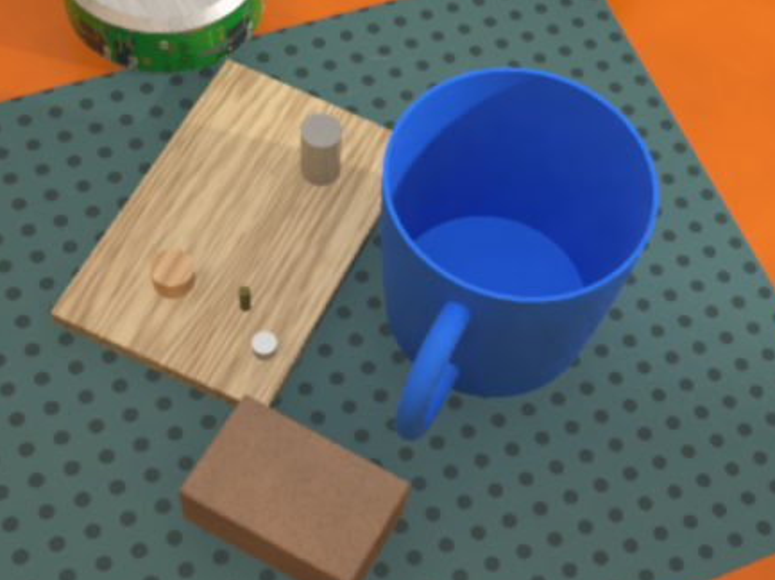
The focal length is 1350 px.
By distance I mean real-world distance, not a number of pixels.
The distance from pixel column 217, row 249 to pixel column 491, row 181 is 0.111 m.
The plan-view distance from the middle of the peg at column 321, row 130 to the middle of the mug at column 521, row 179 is 0.088 m.
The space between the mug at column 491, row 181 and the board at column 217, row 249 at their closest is 0.013 m.
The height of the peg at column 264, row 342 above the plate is 0.006 m.
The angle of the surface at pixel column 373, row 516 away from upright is 90 degrees.
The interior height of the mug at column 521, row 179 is 0.087 m.
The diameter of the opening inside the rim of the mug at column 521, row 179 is 0.092 m.
